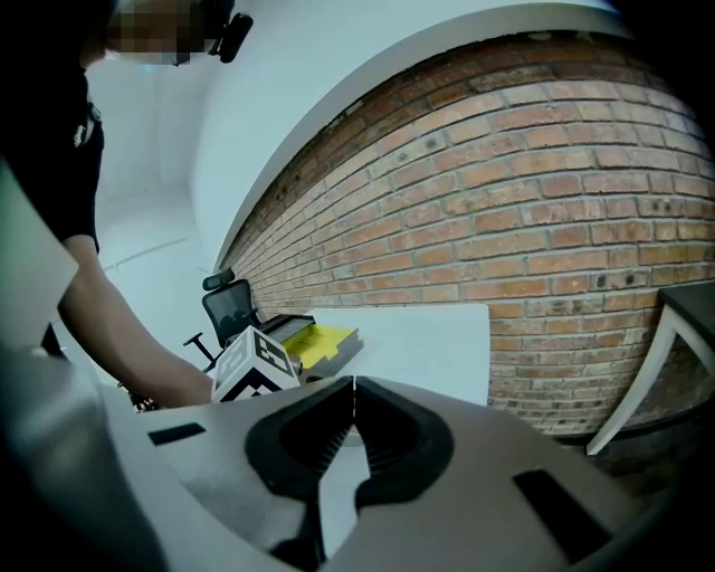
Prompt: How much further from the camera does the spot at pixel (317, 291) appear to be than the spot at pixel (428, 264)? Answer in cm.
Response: about 36.4 cm

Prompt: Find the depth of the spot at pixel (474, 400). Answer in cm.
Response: about 18.3 cm

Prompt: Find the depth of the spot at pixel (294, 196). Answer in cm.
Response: about 68.6 cm

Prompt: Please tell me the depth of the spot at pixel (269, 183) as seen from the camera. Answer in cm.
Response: about 67.7 cm

